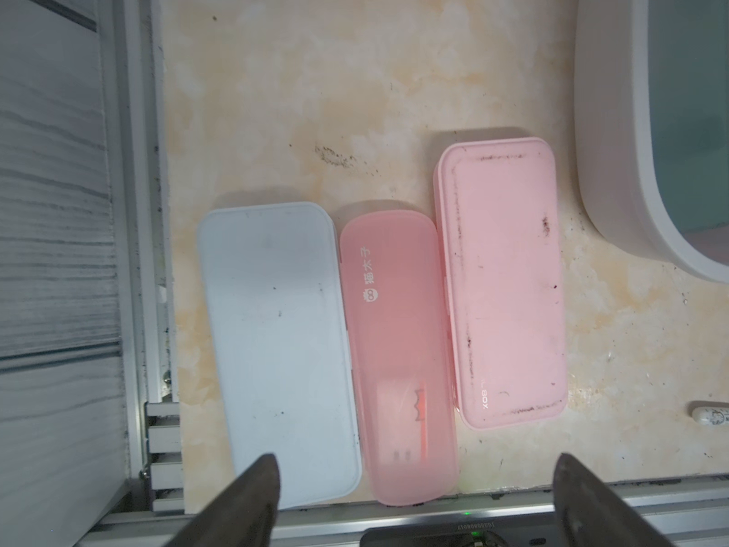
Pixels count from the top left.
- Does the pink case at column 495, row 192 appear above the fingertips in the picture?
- Yes.
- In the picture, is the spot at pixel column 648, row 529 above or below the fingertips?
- In the picture, the spot at pixel column 648, row 529 is below the fingertips.
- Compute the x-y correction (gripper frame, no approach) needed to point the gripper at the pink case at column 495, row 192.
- It's 6.5 cm right and 4.5 cm up.
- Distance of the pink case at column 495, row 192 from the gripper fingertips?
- About 18.2 cm straight-line.
